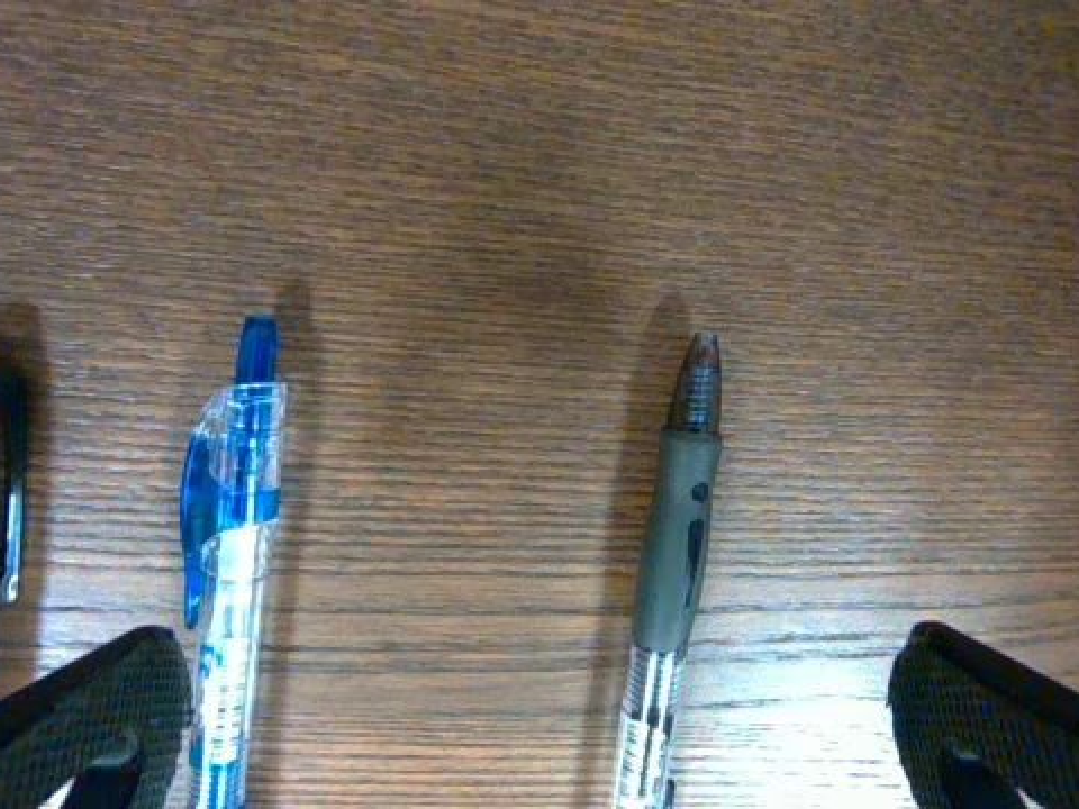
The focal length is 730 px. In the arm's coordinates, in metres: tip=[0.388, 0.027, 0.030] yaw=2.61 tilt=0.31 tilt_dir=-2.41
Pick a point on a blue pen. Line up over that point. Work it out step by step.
Blue pen: pixel (232, 452)
Where the gripper would land: (526, 554)
Offset right in the picture ≈ -0.048 m
Offset up in the picture ≈ 0.022 m
Picture right, in the arm's axes = (cos(yaw), sin(yaw)) = (cos(2.61), sin(2.61)) = (-0.862, 0.507)
Picture up, in the arm's axes = (-sin(yaw), cos(yaw)) = (-0.507, -0.862)
Move = offset right × picture right + offset up × picture up = -0.048 × (-0.862, 0.507) + 0.022 × (-0.507, -0.862) = (0.030, -0.043) m
New position = tip + move = (0.388, 0.027) + (0.030, -0.043) = (0.418, -0.016) m
Length of the move = √(0.030² + (-0.043)²) = 0.052 m
Lined up to begin with (within 0.02 m)? 0.052 ≥ 0.02, so no
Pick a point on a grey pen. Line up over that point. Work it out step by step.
Grey pen: pixel (677, 526)
Where the gripper would land: (526, 554)
Offset right in the picture ≈ 0.025 m
Offset up in the picture ≈ 0.008 m
Picture right, in the arm's axes = (cos(yaw), sin(yaw)) = (cos(2.61), sin(2.61)) = (-0.862, 0.507)
Picture up, in the arm's axes = (-sin(yaw), cos(yaw)) = (-0.507, -0.862)
Move = offset right × picture right + offset up × picture up = 0.025 × (-0.862, 0.507) + 0.008 × (-0.507, -0.862) = (-0.026, 0.006) m
New position = tip + move = (0.388, 0.027) + (-0.026, 0.006) = (0.362, 0.033) m
Length of the move = √((-0.026)² + 0.006²) = 0.027 m
Lined up to begin with (within 0.02 m)? 0.027 ≥ 0.02, so no
